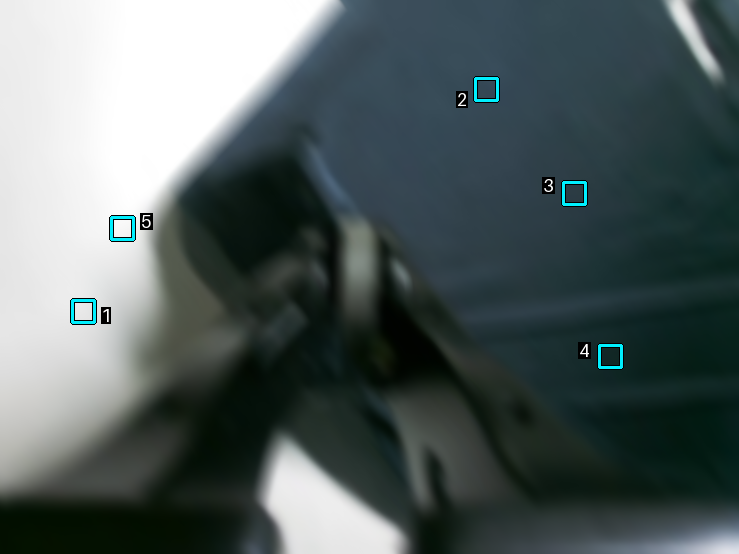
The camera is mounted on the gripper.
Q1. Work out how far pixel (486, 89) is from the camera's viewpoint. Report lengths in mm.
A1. 287mm.

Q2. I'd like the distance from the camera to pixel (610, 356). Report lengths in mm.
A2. 341mm.

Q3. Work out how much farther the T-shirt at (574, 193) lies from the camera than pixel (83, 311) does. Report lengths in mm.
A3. 134mm.

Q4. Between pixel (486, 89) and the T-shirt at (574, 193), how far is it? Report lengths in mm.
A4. 104mm.

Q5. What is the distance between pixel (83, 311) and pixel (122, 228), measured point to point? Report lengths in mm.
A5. 43mm.

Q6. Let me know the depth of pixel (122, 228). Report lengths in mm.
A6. 194mm.

